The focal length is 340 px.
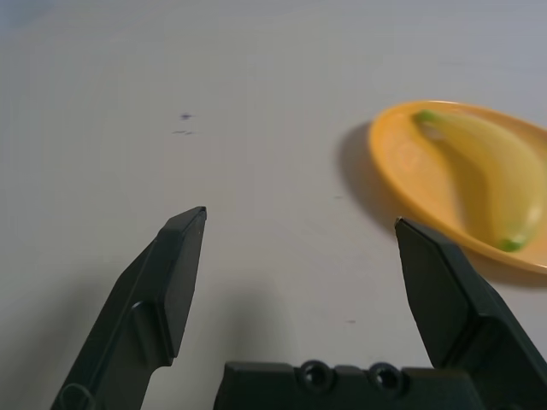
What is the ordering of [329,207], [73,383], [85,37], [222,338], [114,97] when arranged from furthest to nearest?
[85,37] → [114,97] → [329,207] → [222,338] → [73,383]

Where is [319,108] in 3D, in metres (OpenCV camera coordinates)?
(0.040, -0.085, 0.292)

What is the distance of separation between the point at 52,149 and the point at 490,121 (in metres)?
0.345

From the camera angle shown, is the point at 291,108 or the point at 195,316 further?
the point at 291,108

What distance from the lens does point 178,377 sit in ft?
0.481

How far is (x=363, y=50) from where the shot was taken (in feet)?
1.238

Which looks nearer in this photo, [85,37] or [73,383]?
[73,383]

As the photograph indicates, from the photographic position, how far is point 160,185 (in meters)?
0.221

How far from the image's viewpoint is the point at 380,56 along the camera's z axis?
0.371 m

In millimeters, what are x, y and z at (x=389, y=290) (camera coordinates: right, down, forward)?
(63, 45, 181)

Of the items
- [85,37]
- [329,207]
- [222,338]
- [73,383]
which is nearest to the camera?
[73,383]

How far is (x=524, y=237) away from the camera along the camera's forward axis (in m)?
0.197

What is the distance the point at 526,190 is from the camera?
0.225 m

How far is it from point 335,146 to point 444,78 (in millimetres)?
179

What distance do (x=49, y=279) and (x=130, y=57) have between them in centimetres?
23.7

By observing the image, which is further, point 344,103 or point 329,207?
point 344,103

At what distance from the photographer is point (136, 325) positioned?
77 mm

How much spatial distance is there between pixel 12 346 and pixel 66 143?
0.144 m

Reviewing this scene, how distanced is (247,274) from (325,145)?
0.125m

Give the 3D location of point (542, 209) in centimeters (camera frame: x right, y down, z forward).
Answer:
(17.4, 0.2, 21.6)

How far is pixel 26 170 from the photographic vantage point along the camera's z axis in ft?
0.729

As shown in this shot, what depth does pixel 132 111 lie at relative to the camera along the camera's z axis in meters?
0.270

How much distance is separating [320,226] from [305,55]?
0.229 m
